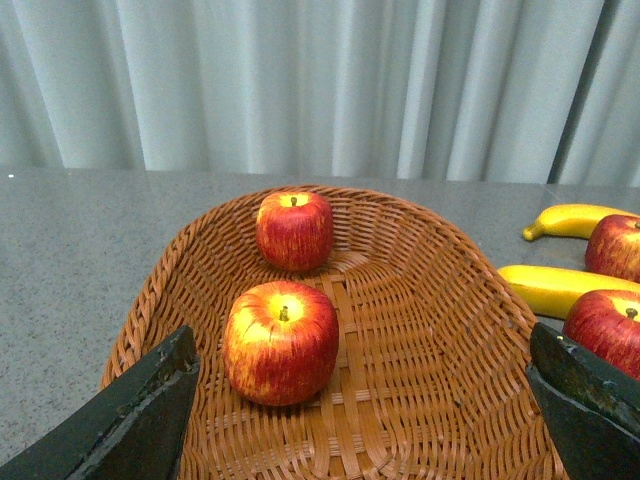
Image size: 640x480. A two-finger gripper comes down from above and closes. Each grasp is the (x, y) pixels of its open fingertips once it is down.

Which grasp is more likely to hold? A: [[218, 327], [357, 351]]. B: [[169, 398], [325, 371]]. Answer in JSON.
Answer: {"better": "A", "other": "slips"}

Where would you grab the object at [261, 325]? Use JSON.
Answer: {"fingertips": [[205, 348], [353, 340]]}

